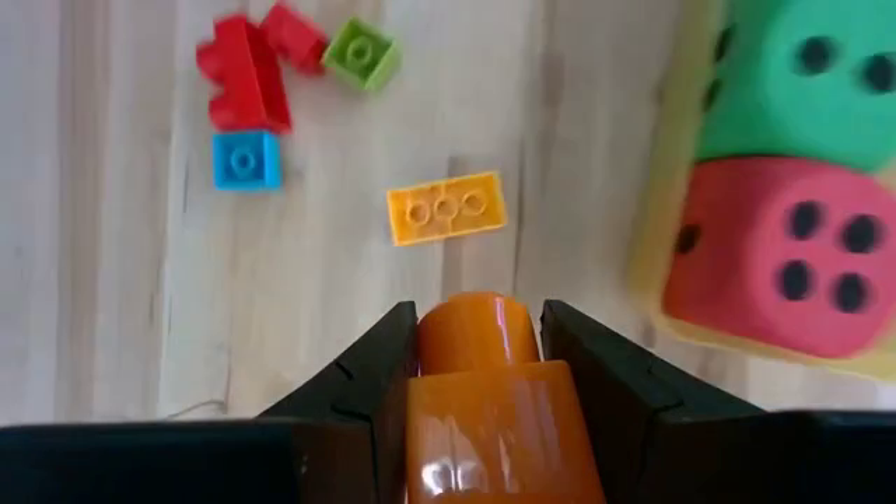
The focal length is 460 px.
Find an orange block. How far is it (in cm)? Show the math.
Position in the image: (452, 207)
Edges: (391, 219), (502, 197)
Size in the image = sqrt((502 - 391)^2 + (219 - 197)^2) = 113 px
True size ≈ 6.4 cm
Depth = focal length * true size / size in the image = 460 * 6.4 / 113 = 26.1 cm
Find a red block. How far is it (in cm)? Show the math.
Position in the image: (781, 277)
Edges: (769, 343), (811, 161)
Size in the image = sqrt((811 - 769)^2 + (343 - 161)^2) = 187 px
True size ≈ 7.8 cm
Depth = focal length * true size / size in the image = 460 * 7.8 / 187 = 19.2 cm
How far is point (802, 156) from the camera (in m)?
0.190
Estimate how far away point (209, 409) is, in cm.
28.7
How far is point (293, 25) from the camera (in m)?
0.251
